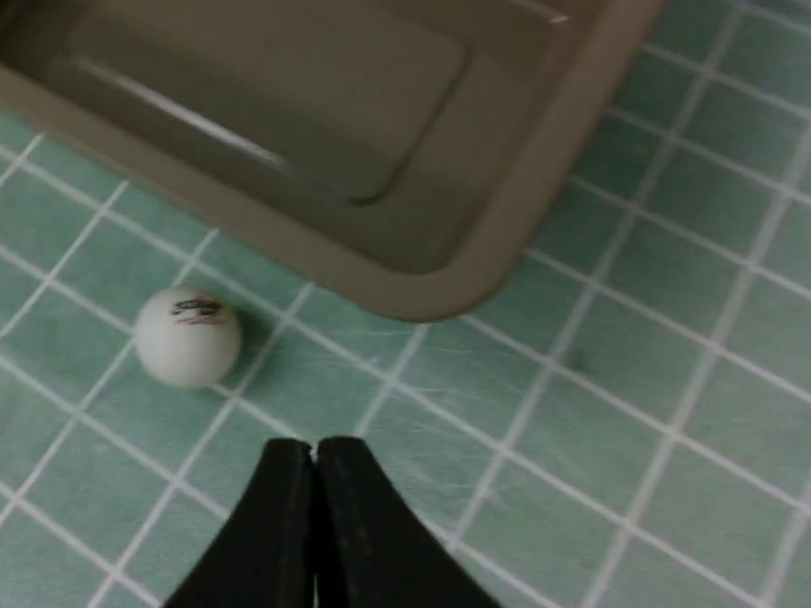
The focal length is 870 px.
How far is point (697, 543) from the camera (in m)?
0.260
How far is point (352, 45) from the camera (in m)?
0.313
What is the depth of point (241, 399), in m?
0.279
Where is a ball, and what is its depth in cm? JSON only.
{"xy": [186, 331], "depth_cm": 25.7}
